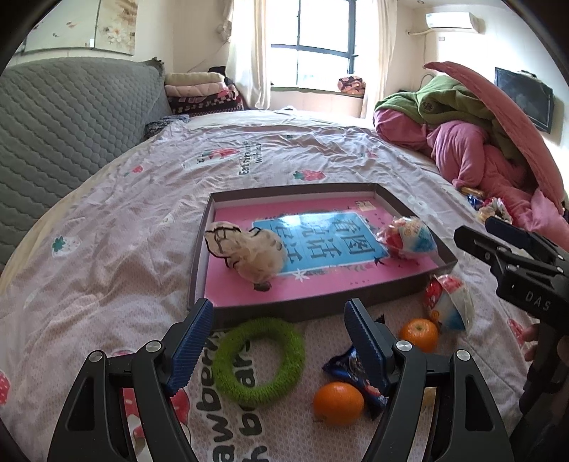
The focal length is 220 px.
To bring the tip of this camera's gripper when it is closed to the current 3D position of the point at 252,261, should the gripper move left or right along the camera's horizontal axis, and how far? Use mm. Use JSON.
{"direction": "left", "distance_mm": 27}

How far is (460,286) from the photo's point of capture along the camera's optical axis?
0.504ft

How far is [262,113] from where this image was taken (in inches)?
53.05

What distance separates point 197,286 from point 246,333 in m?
0.071

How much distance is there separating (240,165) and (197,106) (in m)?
1.478

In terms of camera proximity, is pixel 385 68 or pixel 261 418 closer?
pixel 261 418

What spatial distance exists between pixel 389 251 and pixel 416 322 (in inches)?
4.50

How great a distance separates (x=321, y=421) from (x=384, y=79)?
3287 millimetres

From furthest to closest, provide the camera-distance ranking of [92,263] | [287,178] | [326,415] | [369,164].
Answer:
1. [369,164]
2. [287,178]
3. [92,263]
4. [326,415]

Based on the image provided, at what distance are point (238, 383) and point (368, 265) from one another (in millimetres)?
192

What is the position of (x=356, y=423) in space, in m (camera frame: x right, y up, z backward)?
(0.058, -0.138, -0.119)

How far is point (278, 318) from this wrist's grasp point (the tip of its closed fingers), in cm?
5.6

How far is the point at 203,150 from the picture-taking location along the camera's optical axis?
58.2 centimetres

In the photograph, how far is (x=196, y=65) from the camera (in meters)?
1.794

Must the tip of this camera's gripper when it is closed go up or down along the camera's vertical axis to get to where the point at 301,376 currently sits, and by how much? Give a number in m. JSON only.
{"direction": "down", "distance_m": 0.071}

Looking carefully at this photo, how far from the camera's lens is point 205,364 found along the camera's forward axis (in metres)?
0.152

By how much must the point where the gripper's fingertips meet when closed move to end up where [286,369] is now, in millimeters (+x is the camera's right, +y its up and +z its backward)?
(4, -57, -11)

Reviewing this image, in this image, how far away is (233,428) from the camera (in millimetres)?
118

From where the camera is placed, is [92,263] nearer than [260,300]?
No

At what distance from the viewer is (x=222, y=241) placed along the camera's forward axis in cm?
17.5

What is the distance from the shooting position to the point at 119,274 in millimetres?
227

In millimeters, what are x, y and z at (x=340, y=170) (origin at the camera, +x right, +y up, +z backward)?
(145, 178, -500)

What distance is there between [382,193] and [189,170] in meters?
0.419

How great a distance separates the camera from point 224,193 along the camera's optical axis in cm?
34.4

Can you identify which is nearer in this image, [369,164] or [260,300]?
[260,300]

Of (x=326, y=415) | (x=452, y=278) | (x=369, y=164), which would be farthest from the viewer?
(x=369, y=164)

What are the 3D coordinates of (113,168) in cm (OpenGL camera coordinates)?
(-53.2, 23.9, -52.0)
